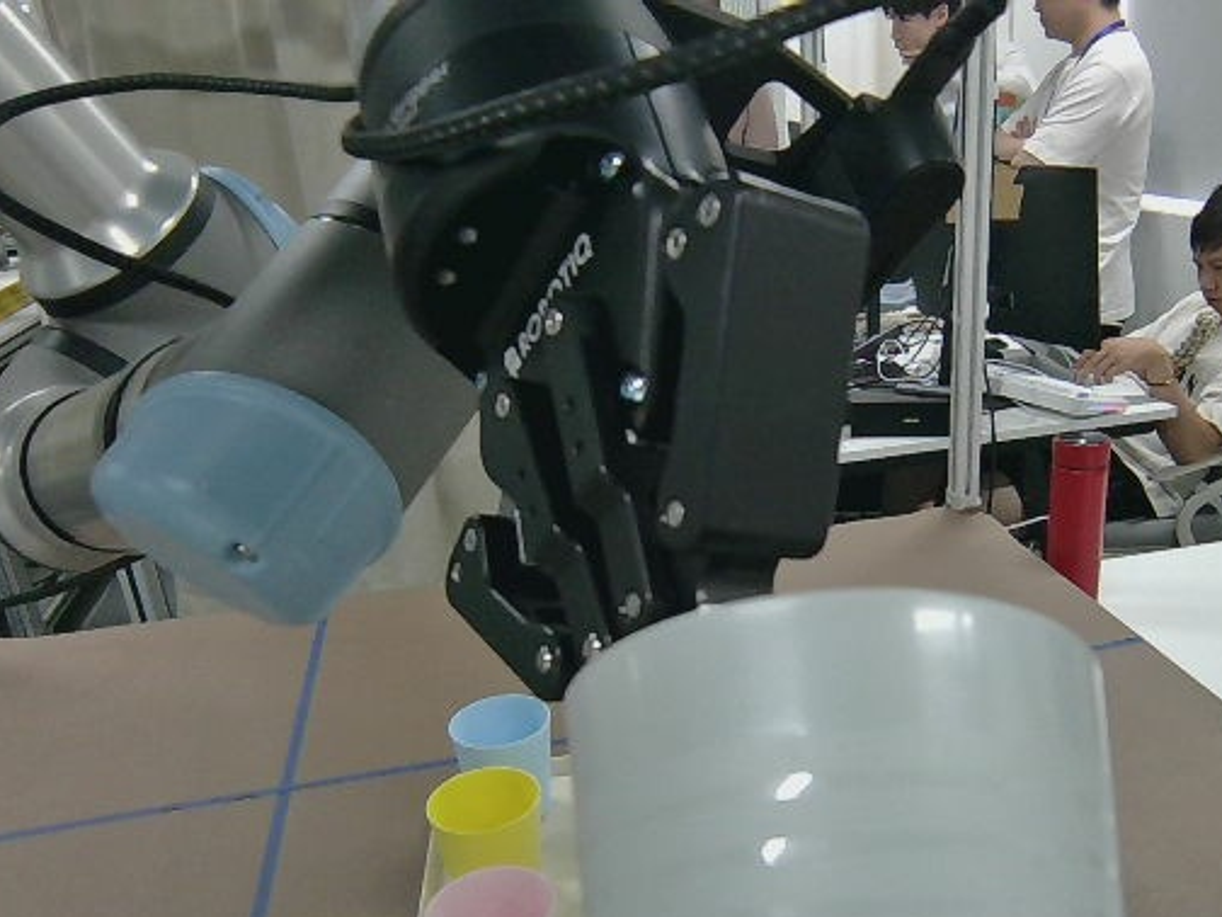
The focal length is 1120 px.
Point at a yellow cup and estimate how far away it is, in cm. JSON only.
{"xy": [481, 811], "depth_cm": 78.8}
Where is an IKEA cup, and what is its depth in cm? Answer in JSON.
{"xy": [498, 728], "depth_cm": 86.4}
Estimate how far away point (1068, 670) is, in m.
0.164
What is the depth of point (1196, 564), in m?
1.497
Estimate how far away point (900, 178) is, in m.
0.259
